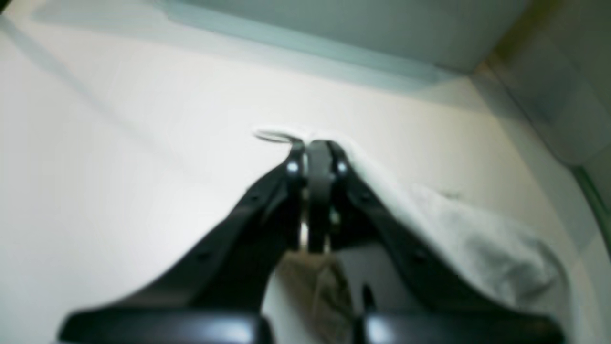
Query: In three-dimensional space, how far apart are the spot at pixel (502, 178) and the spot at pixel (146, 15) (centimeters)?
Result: 65 cm
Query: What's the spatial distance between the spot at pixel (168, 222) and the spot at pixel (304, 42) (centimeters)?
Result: 41 cm
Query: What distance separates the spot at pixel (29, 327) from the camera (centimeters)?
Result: 19 cm
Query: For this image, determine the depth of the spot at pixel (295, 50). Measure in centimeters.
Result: 47 cm
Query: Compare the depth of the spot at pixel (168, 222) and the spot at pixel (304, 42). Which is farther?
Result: the spot at pixel (304, 42)
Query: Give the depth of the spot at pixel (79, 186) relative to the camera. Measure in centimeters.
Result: 26 cm
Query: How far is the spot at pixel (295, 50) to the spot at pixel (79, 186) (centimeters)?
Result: 38 cm
